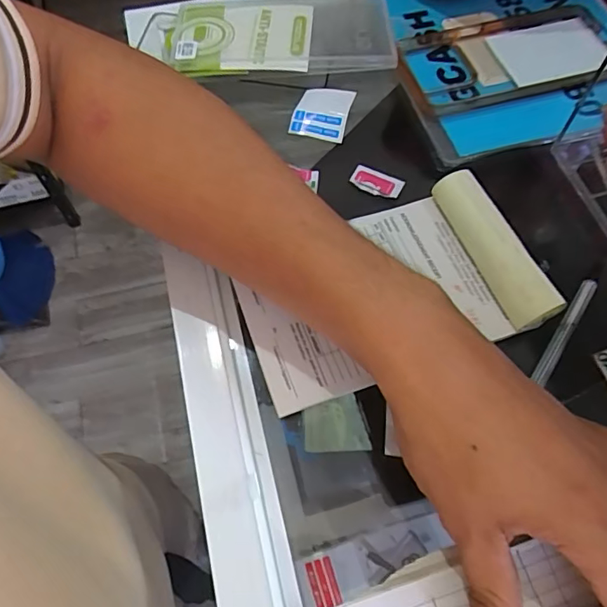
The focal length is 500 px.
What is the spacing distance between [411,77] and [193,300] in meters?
0.24

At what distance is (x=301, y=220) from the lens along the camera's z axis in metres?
0.23

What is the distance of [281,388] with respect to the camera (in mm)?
275

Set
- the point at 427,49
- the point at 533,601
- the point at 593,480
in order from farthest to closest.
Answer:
the point at 427,49 → the point at 533,601 → the point at 593,480

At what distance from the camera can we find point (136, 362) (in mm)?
1395

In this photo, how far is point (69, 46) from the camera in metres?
0.23

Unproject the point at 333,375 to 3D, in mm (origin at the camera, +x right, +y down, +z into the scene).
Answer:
(17, 40, 280)

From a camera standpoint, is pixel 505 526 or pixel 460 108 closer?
pixel 505 526

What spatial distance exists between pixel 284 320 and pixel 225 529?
0.12 meters

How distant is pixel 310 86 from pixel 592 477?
325mm

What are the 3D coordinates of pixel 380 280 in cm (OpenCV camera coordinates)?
(3.4, -1.0, 22.3)

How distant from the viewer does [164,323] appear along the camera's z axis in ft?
4.72

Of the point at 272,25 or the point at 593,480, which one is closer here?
the point at 593,480

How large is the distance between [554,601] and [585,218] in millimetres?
307

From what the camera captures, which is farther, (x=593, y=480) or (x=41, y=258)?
(x=41, y=258)

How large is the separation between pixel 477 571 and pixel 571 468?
5.9cm

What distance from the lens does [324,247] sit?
0.23 meters

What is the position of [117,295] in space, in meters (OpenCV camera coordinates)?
(-0.550, -0.023, 1.479)

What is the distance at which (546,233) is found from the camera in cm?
44.3

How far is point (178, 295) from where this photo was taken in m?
0.30

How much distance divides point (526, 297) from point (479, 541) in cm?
13.8

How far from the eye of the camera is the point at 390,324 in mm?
216

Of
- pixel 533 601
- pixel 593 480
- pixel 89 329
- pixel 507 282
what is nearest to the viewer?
pixel 593 480
